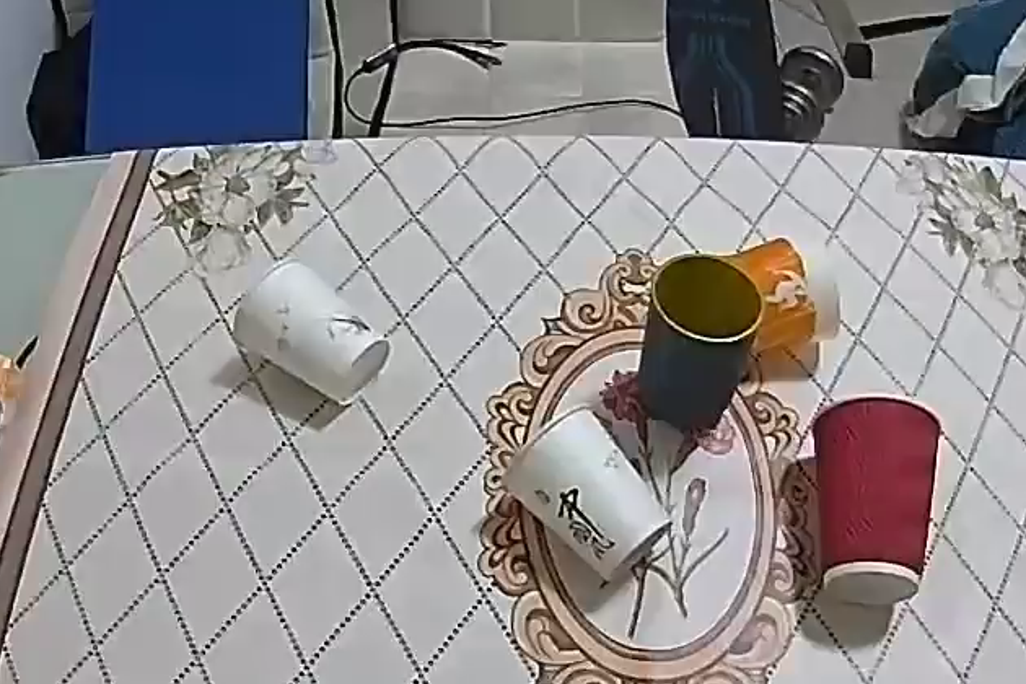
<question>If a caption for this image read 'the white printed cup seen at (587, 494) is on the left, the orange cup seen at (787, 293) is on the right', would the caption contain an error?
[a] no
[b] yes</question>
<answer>a</answer>
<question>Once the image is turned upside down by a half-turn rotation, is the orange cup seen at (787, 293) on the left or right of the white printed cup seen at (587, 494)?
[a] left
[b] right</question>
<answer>a</answer>
